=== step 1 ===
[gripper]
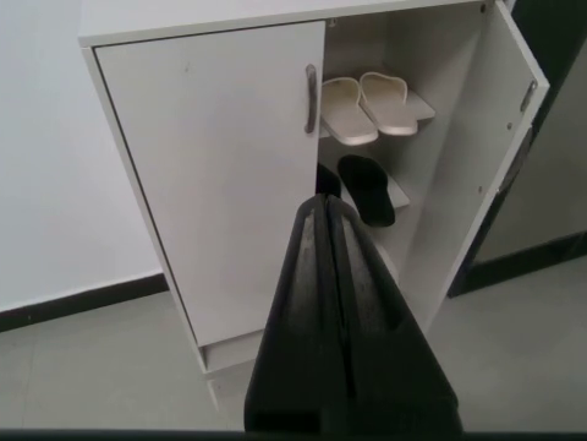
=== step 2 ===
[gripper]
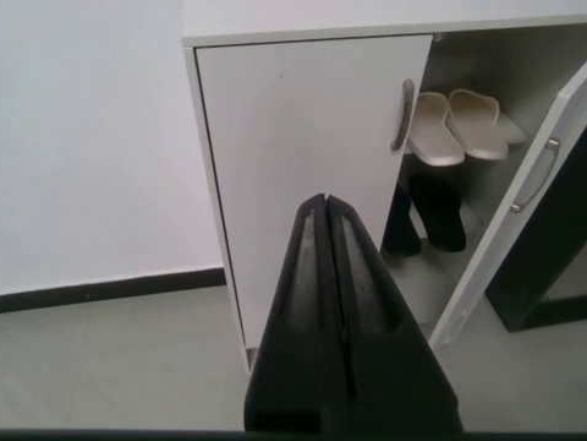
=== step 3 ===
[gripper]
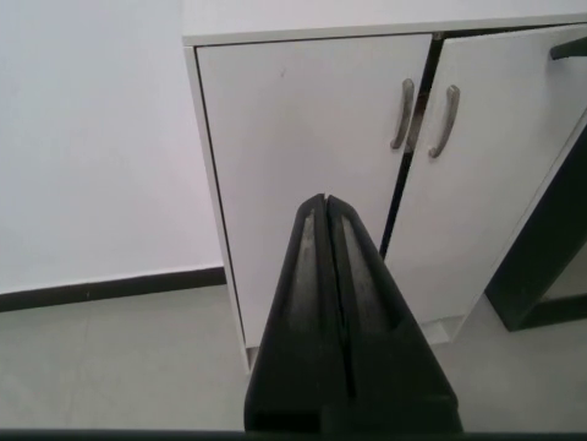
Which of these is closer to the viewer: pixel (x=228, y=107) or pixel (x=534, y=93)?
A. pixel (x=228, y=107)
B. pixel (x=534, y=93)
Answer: A
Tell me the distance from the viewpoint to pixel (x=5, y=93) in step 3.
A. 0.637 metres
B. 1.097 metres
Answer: A
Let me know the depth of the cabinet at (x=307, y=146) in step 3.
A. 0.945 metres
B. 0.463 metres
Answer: B
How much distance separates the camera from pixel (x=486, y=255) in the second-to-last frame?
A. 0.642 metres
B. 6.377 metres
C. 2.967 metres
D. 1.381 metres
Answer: A
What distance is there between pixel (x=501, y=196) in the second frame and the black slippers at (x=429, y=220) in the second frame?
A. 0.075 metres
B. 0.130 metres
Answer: B
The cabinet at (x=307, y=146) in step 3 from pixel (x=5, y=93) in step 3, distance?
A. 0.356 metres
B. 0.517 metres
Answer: B
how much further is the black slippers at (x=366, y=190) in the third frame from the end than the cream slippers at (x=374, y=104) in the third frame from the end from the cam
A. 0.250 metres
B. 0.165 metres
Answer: B
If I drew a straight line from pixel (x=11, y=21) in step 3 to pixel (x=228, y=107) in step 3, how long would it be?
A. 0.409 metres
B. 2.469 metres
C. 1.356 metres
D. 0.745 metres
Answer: A
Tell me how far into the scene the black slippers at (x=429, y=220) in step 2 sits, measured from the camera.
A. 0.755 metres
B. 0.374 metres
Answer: A
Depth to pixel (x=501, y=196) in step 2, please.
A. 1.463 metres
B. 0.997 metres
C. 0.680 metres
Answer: C
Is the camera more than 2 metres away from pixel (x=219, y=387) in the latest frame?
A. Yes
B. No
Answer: B
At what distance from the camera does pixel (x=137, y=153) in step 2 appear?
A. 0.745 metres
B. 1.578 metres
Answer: A
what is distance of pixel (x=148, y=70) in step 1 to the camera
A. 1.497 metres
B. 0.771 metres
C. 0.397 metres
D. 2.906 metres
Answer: C
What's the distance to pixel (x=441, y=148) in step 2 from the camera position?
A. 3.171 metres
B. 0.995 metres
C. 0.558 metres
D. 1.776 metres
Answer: C
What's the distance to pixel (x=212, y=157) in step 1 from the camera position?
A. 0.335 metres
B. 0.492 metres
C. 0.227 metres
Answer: B
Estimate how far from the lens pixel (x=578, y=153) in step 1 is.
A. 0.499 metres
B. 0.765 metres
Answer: B
